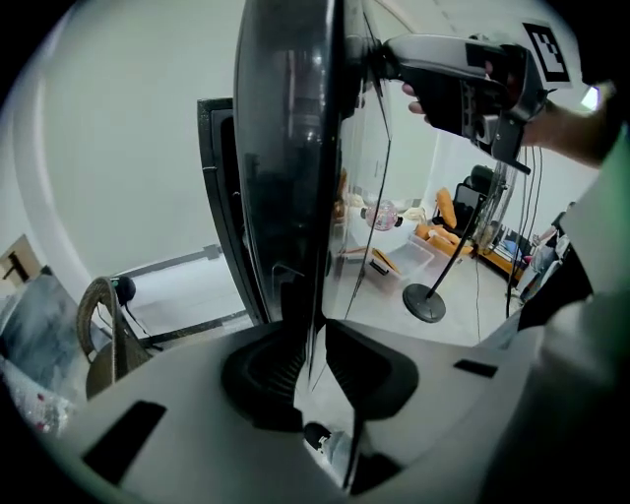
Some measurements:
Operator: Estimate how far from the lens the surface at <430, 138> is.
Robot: approximately 122.6 cm
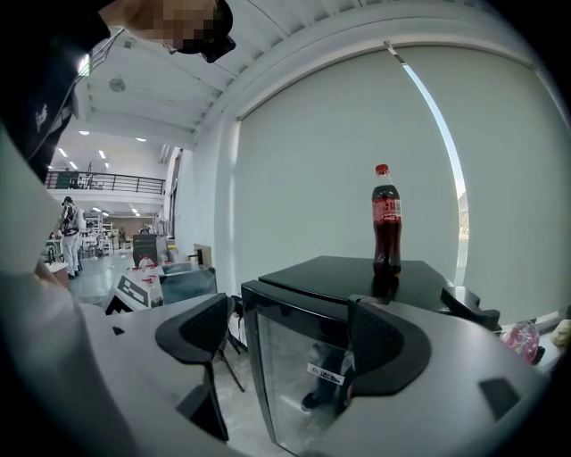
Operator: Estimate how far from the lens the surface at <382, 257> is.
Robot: approximately 23.0 cm
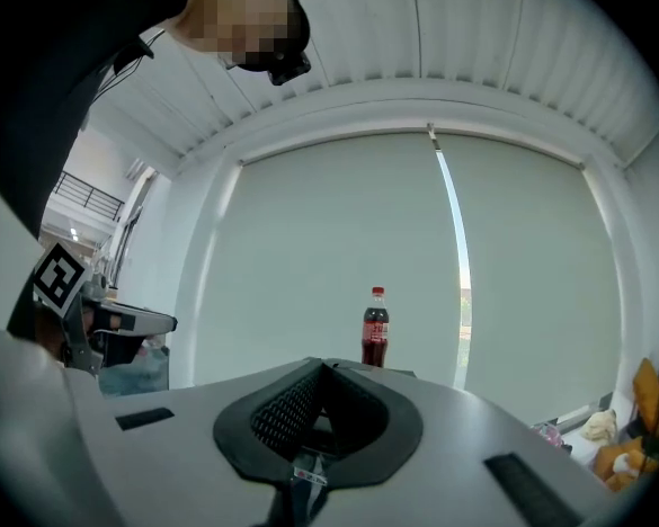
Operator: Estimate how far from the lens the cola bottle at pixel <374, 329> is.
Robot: approximately 33.8 cm
